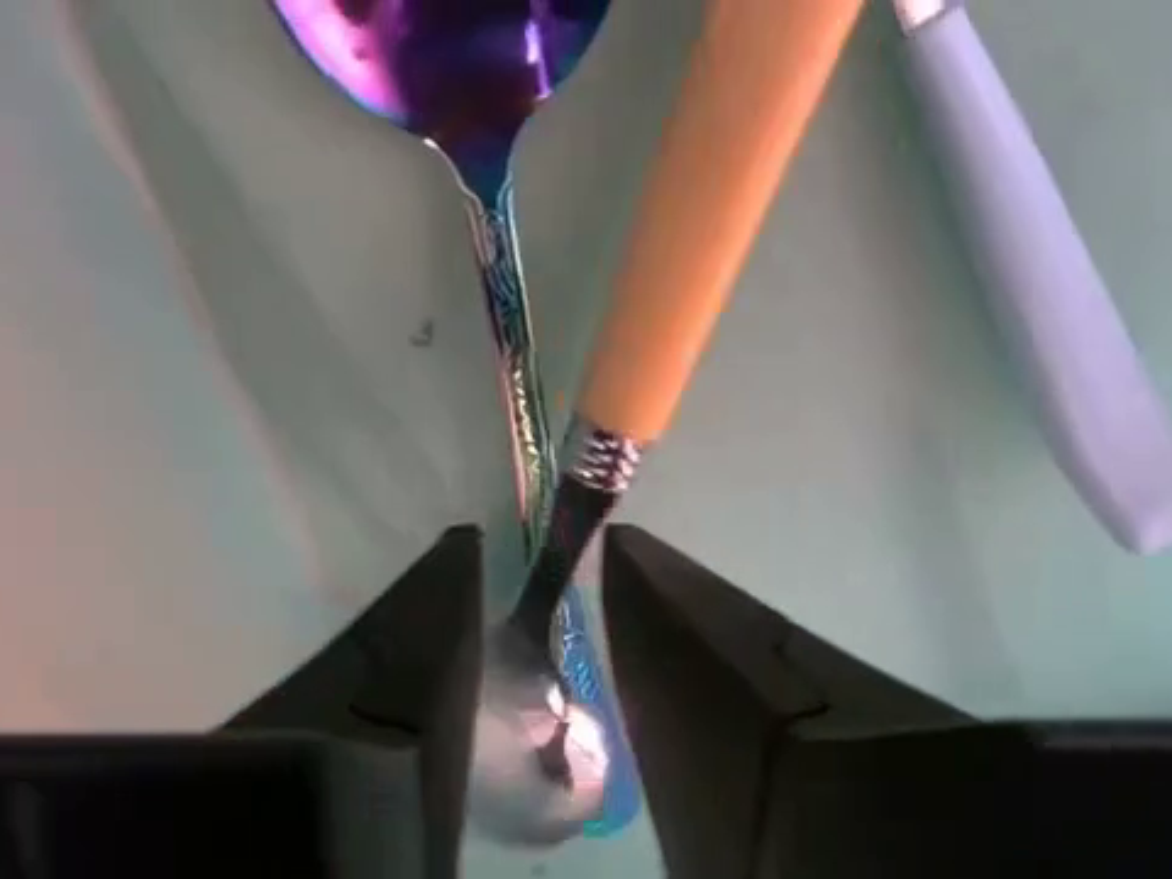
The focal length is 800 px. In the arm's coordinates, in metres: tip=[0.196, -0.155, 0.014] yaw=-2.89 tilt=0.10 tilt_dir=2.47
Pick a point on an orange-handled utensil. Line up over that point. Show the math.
Orange-handled utensil: pixel (565, 526)
Where the gripper would land: (543, 517)
Gap right in the picture ≈ 0.003 m
Gap up in the picture ≈ 0.000 m
Picture right, in the arm's axes = (cos(yaw), sin(yaw)) = (cos(-2.89), sin(-2.89)) = (-0.969, -0.249)
Picture up, in the arm's axes = (-sin(yaw), cos(yaw)) = (0.249, -0.969)
Move = gap right × picture right + gap up × picture up = 0.003 × (-0.969, -0.249) + 0.000 × (0.249, -0.969) = (-0.003, -0.001) m
Goal = tip + move = (0.196, -0.155) + (-0.003, -0.001) = (0.193, -0.156) m
Distance to move = √((-0.003)² + (-0.001)²) = 0.003 m
Lined up to begin with (within 0.02 m)? 0.003 < 0.02, so yes
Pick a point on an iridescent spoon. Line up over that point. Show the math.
Iridescent spoon: pixel (499, 294)
Where the gripper would land: (543, 517)
Gap right in the picture ≈ -0.006 m
Gap up in the picture ≈ 0.033 m
Picture right, in the arm's axes = (cos(yaw), sin(yaw)) = (cos(-2.89), sin(-2.89)) = (-0.969, -0.249)
Picture up, in the arm's axes = (-sin(yaw), cos(yaw)) = (0.249, -0.969)
Move = gap right × picture right + gap up × picture up = -0.006 × (-0.969, -0.249) + 0.033 × (0.249, -0.969) = (0.014, -0.030) m
Goal = tip + move = (0.196, -0.155) + (0.014, -0.030) = (0.210, -0.185) m
Distance to move = √(0.014² + (-0.030)²) = 0.033 m
Lined up to begin with (within 0.02 m)? 0.033 ≥ 0.02, so no
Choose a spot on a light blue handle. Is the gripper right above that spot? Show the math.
Light blue handle: pixel (1038, 269)
Where the gripper would land: (543, 517)
Gap right in the picture ≈ 0.071 m
Gap up in the picture ≈ 0.038 m
Picture right, in the arm's axes = (cos(yaw), sin(yaw)) = (cos(-2.89), sin(-2.89)) = (-0.969, -0.249)
Picture up, in the arm's axes = (-sin(yaw), cos(yaw)) = (0.249, -0.969)
Move = gap right × picture right + gap up × picture up = 0.071 × (-0.969, -0.249) + 0.038 × (0.249, -0.969) = (-0.059, -0.055) m
Goal = tip + move = (0.196, -0.155) + (-0.059, -0.055) = (0.137, -0.210) m
Distance to move = √((-0.059)² + (-0.055)²) = 0.081 m
Lined up (within 0.02 m)? 0.081 ≥ 0.02, so no
